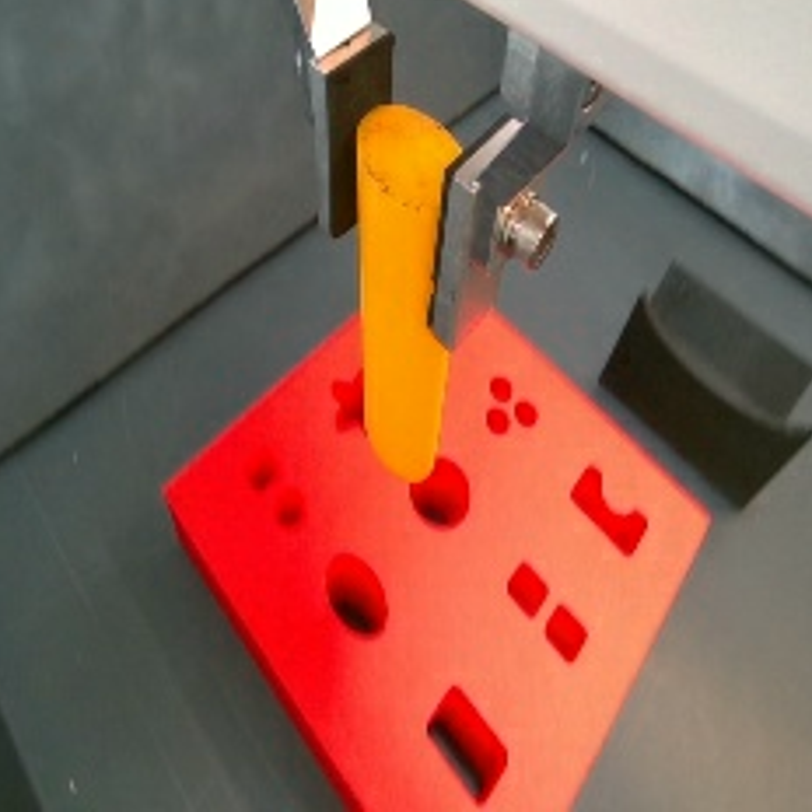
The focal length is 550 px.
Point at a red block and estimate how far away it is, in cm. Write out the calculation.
Position in the image: (470, 635)
Edges: (295, 717), (600, 413)
Apparent size = sqrt((600 - 295)^2 + (717 - 413)^2) = 431 px
Real size ≈ 23.0 cm
Depth = focal length * real size / apparent size = 550 * 23.0 / 431 = 29.4 cm
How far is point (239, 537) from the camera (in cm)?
29.7
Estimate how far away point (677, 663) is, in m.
0.332
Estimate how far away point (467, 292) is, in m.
0.130
